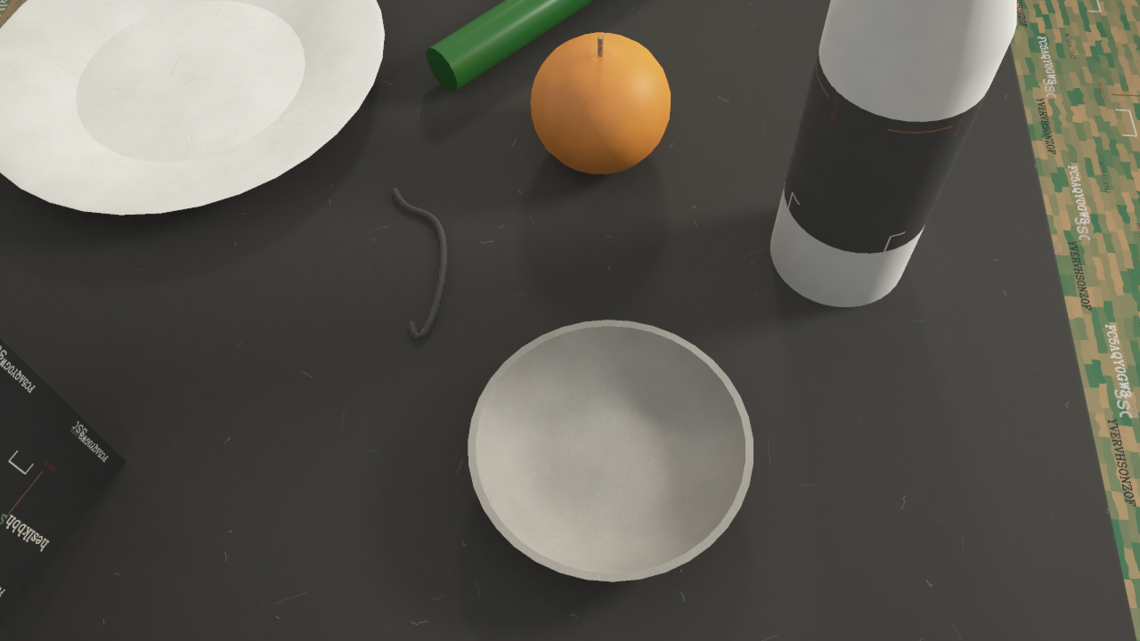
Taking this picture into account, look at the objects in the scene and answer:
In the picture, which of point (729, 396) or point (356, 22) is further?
point (356, 22)

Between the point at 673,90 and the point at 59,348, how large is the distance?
0.315 m

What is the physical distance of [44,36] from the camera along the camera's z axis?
0.509m

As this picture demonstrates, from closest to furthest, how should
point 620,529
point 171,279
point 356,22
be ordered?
point 620,529
point 171,279
point 356,22

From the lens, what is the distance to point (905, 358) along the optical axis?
0.407 meters

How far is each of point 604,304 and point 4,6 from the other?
1.931 m

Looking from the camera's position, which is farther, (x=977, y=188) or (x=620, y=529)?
(x=977, y=188)

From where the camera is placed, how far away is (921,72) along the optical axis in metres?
0.306

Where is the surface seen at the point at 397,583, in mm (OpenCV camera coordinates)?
(-65, 99, 361)

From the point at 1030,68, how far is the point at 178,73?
1622 millimetres

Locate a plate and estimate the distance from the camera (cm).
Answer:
(175, 95), 49.6 cm

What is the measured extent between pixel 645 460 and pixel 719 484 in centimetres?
3.2

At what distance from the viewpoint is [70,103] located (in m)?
0.493

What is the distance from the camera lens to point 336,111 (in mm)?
470

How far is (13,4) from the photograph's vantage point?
74.05 inches

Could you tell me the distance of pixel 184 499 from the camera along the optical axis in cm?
38.1

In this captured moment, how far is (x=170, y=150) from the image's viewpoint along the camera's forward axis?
476 mm

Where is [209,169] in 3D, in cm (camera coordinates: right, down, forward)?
(-17.2, -7.2, 46.0)
